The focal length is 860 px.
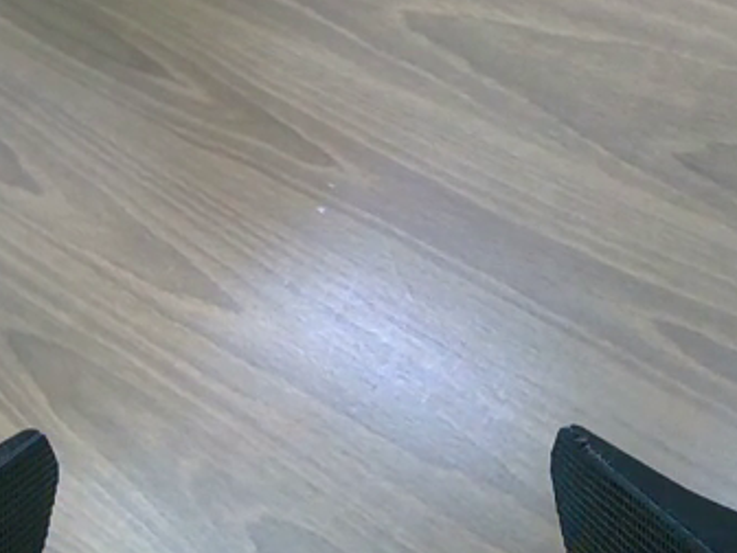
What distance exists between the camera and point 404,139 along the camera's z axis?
35.8 cm

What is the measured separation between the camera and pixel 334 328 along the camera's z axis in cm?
34.1

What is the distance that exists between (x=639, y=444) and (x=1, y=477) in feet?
0.729

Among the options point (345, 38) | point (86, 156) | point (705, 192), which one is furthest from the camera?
point (86, 156)

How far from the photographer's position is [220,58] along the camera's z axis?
40.7cm

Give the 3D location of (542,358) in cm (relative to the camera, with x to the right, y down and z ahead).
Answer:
(6.2, 3.0, 30.9)

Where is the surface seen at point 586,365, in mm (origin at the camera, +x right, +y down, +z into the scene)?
(76, 31, 303)

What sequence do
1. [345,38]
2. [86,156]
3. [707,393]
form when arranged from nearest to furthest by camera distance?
1. [707,393]
2. [345,38]
3. [86,156]

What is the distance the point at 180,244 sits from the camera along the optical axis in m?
0.379

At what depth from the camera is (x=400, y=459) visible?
31.4 centimetres

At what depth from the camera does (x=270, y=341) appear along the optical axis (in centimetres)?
34.8

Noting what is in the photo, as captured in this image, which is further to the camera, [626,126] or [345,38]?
[345,38]

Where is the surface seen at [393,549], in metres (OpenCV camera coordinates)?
(0.009, 0.098, 0.304)

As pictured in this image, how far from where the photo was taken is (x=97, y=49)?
436mm

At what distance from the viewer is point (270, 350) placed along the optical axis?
34.7 centimetres

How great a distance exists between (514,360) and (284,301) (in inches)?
3.85

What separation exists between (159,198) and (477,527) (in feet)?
0.670

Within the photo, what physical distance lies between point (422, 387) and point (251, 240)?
101mm

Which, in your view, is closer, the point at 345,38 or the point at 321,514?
the point at 321,514

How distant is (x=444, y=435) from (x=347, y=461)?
3.8cm

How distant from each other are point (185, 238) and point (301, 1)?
0.122 metres

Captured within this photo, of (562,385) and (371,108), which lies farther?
(371,108)

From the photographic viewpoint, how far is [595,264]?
12.39 inches
